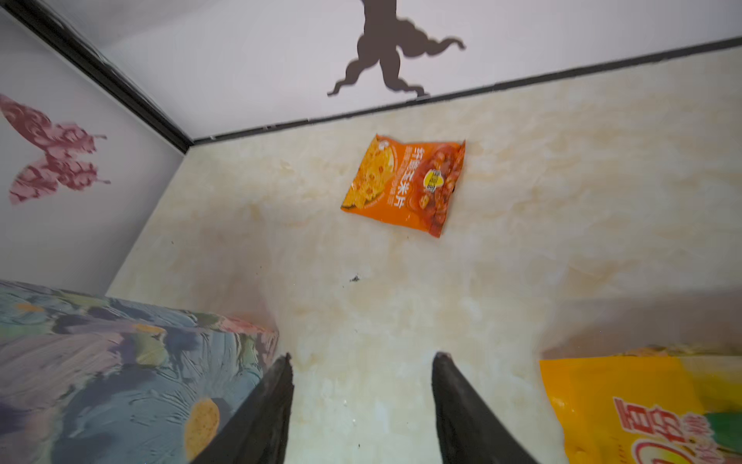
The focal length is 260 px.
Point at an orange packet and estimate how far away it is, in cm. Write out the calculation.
Location: (403, 186)
Opposite edges: (391, 223), (414, 143)
Span in the image = √((414 - 391)² + (223 - 143)²) = 83 px
Real span ≈ 11.8 cm
Distance = focal length · real span / span in the image = 260 · 11.8 / 83 = 37.0 cm
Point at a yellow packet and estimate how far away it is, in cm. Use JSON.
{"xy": [645, 410], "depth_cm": 16.2}
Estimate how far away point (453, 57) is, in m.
0.42
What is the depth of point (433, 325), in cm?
28.0
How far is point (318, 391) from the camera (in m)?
0.29
